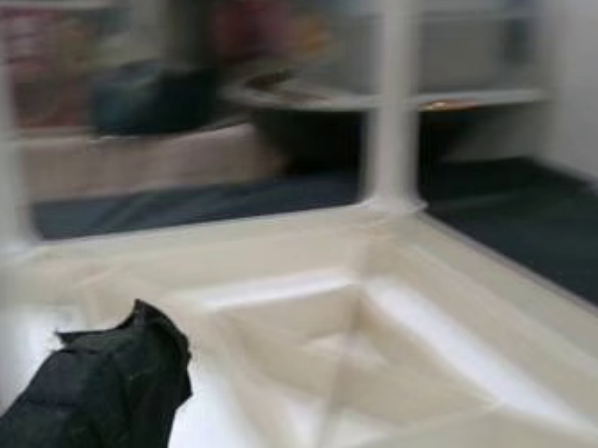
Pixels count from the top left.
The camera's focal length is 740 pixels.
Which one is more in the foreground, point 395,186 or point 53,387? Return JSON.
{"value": "point 53,387"}
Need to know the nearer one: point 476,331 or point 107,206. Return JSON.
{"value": "point 476,331"}
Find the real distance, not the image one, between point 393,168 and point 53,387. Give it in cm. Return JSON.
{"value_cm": 63.7}
